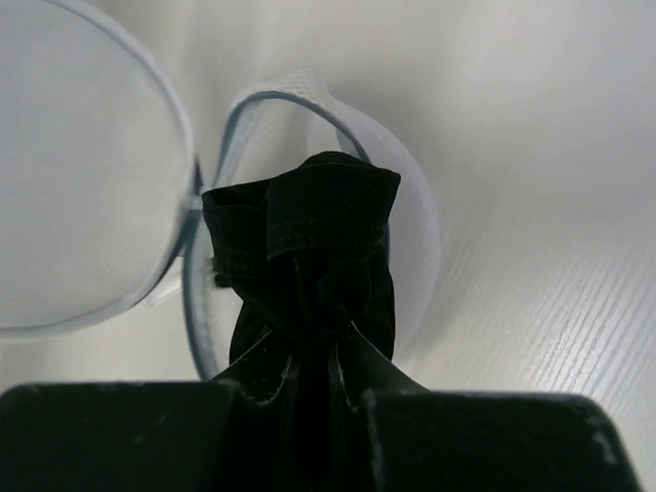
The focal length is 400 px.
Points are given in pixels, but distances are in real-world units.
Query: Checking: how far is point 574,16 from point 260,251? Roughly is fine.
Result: 22 centimetres
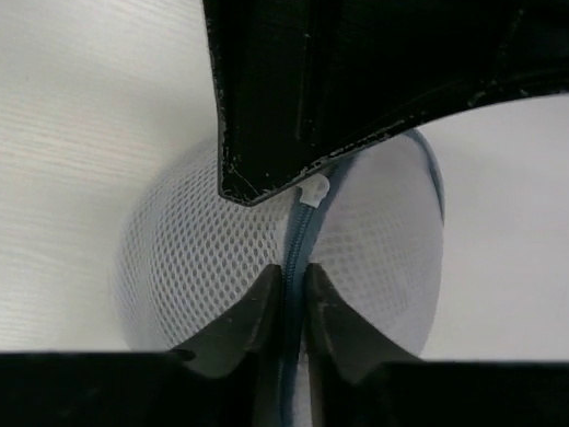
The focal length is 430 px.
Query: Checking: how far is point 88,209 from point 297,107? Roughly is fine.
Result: 20 centimetres
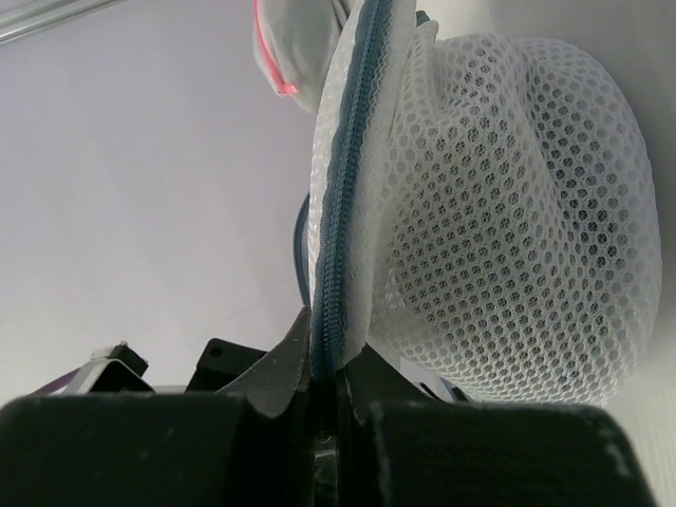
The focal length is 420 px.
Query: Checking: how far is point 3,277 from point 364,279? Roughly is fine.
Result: 88 centimetres
